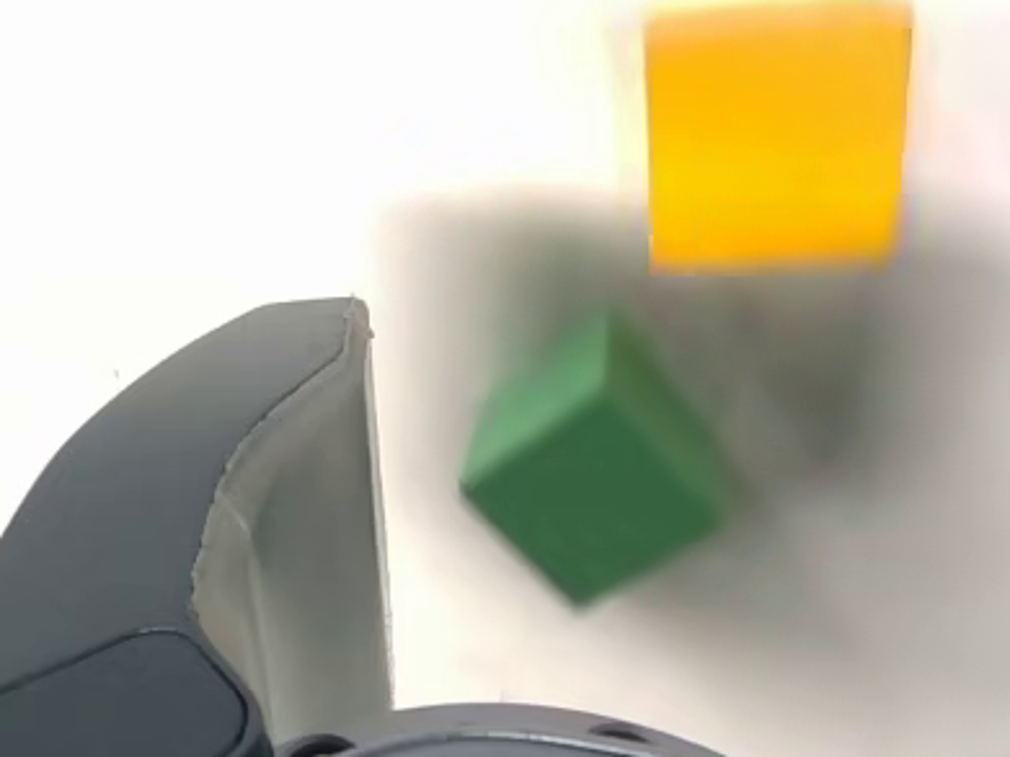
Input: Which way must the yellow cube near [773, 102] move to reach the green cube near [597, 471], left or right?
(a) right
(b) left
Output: b
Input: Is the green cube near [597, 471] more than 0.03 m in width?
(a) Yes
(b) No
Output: a
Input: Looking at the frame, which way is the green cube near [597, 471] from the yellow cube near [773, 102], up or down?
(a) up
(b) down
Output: b
